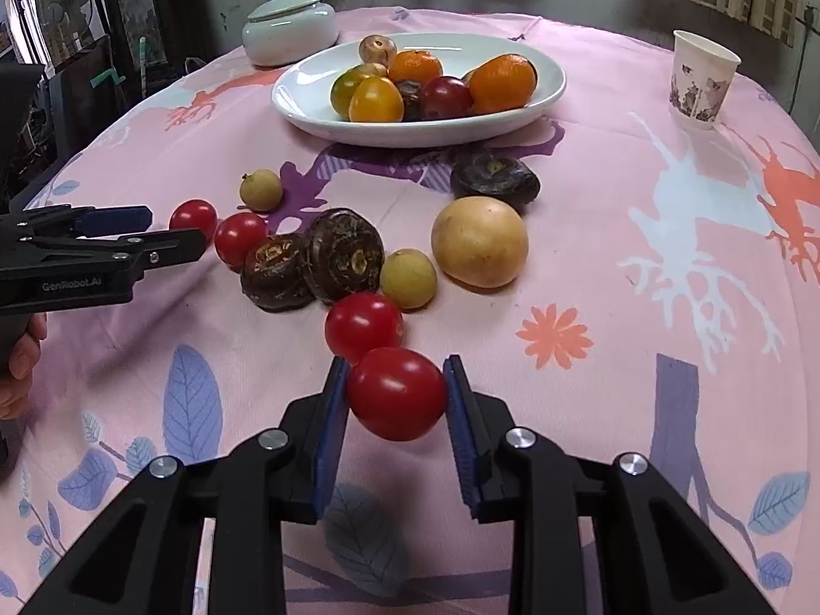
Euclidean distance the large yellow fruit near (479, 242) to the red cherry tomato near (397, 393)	8.1cm
